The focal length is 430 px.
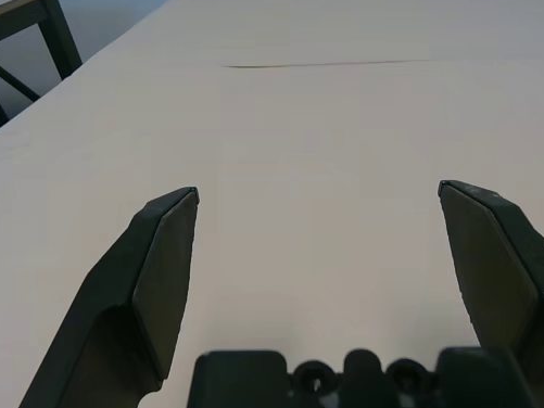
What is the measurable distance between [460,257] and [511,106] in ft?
0.858

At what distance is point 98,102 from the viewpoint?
0.412 m

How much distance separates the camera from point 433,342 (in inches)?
6.91

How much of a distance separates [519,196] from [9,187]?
1.086 ft

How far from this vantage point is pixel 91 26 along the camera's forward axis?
131.2 cm

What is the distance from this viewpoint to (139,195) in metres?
0.280

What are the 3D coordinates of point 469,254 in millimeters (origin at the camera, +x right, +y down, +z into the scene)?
(48, 12, 103)

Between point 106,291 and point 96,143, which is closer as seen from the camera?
point 106,291

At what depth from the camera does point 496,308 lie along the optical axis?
0.089 meters

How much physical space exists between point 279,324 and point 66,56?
1153 millimetres

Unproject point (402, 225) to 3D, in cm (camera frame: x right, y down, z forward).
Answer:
(7.1, 1.1, 23.2)

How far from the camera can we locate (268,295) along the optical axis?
0.671 ft

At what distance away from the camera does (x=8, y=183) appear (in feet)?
1.019

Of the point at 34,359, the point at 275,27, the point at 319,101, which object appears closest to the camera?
the point at 34,359

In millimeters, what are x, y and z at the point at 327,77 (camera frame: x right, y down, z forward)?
(52, -119, 398)

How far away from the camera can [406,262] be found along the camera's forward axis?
0.692 feet

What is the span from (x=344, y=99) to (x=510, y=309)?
297 millimetres

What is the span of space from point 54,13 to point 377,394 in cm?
126.9

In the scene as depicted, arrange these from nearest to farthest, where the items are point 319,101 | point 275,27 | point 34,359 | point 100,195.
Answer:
point 34,359 → point 100,195 → point 319,101 → point 275,27

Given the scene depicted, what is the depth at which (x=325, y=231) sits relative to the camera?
235 millimetres

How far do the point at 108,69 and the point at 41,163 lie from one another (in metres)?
0.197

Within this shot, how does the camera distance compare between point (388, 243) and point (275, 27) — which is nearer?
point (388, 243)

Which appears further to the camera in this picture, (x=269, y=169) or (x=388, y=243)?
(x=269, y=169)
